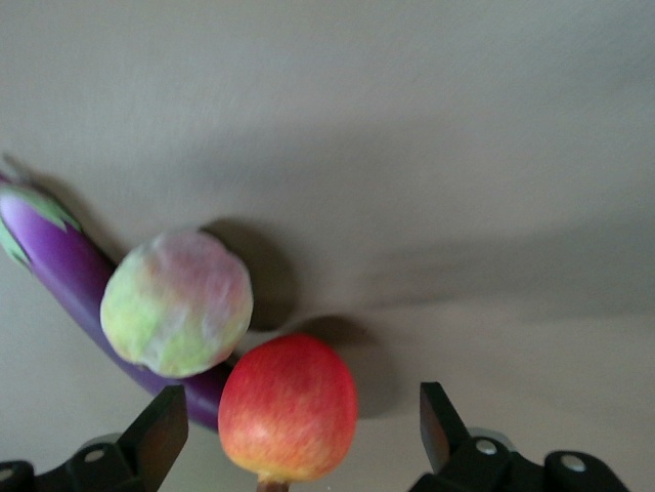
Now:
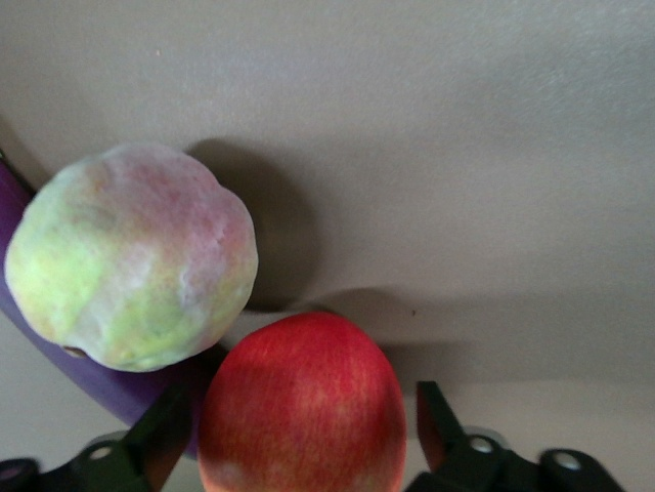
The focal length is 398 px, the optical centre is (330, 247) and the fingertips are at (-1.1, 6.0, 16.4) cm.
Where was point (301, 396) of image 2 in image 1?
[278, 391]
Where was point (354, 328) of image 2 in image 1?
[320, 346]
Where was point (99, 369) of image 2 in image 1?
[157, 377]
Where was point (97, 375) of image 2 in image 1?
[153, 380]
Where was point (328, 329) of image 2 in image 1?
[297, 348]
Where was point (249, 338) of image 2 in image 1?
[248, 354]
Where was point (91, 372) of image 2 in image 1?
[149, 378]
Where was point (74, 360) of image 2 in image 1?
[142, 372]
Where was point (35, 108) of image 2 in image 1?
[104, 201]
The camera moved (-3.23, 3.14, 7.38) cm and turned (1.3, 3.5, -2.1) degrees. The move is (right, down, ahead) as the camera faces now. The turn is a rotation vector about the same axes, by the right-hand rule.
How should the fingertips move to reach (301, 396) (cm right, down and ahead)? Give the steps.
In image 1: (278, 391)
Lens distortion: small
Without the rotation = (278, 391) rotated by (-1.3, -3.5, 2.1) degrees = (247, 400)
Parallax in x = 247 - 301 = -54 px
Pixels from centre = 247 - 330 = -83 px
Depth = (focal length × move right - pixels from centre × move ahead) / parallax = (398 × (-3.23) - (-83) × 7.38) / (-54) = (-1285.54 - (-612.54)) / (-54) = -673 / (-54) = 12.5 cm
Right of the camera = (x - centre x) × depth / focal length = (301 - 330) × 12.5 / 398 = -0.9 cm
Down from the camera = (y - centre y) × depth / focal length = (396 - 247) × 12.5 / 398 = 4.7 cm
Offset = (right, down, depth) - fingertips = (-0.9, 4.7, 12.5) - (-1.1, 6.0, 16.4) = (0.2, -1.3, -3.9) cm
Would the fingertips close on that exact spot? maybe
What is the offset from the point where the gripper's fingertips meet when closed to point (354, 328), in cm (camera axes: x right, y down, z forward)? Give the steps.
In image 1: (320, 346)
Lens distortion: small
Without the rotation = (320, 346) rotated by (-1.3, -3.5, 2.1) degrees = (292, 355)
Parallax in x = 292 - 354 = -62 px
Pixels from centre = 292 - 330 = -38 px
Depth = (focal length × move right - pixels from centre × move ahead) / parallax = (398 × (-3.23) - (-38) × 7.38) / (-62) = (-1285.54 - (-280.44)) / (-62) = -1005.1 / (-62) = 16.2 cm
Right of the camera = (x - centre x) × depth / focal length = (354 - 330) × 16.2 / 398 = 1.0 cm
Down from the camera = (y - centre y) × depth / focal length = (328 - 247) × 16.2 / 398 = 3.3 cm
Offset = (right, down, depth) - fingertips = (1.0, 3.3, 16.2) - (-1.1, 6.0, 16.4) = (2.1, -2.7, -0.2) cm
Would the fingertips close on that exact spot? no
